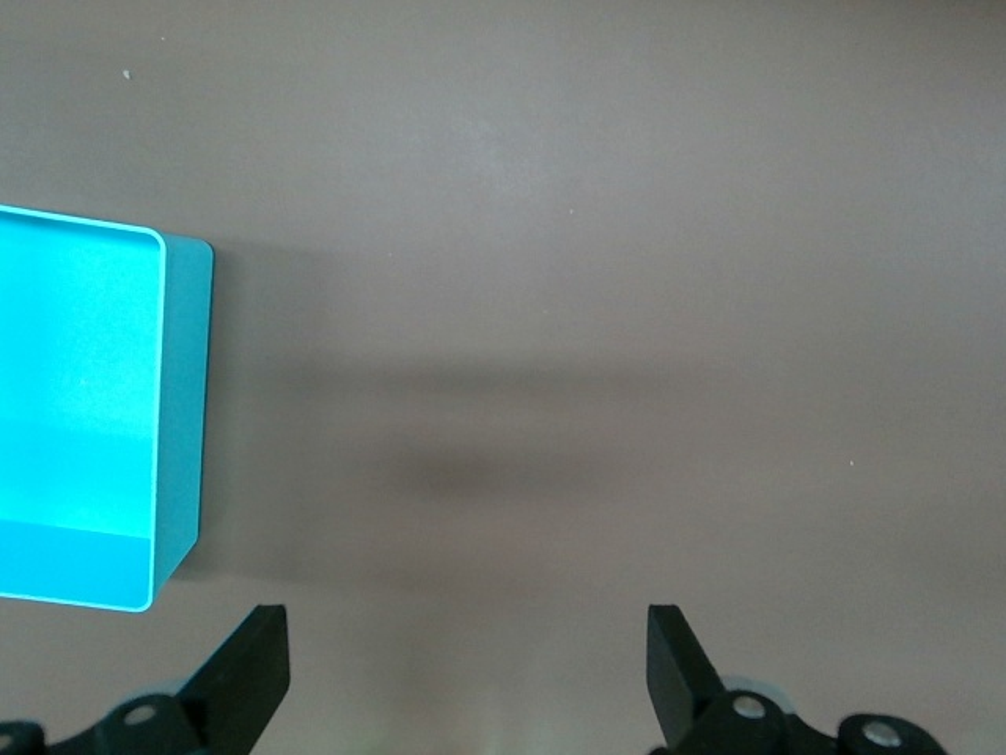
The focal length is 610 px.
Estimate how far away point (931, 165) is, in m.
0.54
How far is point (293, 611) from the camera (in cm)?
63.0
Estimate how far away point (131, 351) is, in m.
0.56
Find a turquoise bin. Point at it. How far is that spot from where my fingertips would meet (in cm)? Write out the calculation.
Where the fingertips would meet: pixel (469, 614), depth ≈ 16.4 cm
Turquoise bin: pixel (102, 299), depth ≈ 55.4 cm
Forward = object depth − fingertip depth = 55.4 − 16.4 = 39.0 cm
Right of the fingertips ≈ -36.1 cm
Down from the fingertips ≈ -14.0 cm
Distance = √(forward² + right² + down²) = √(39.0² + (-36.1)² + (-14.0)²) = 55.0 cm
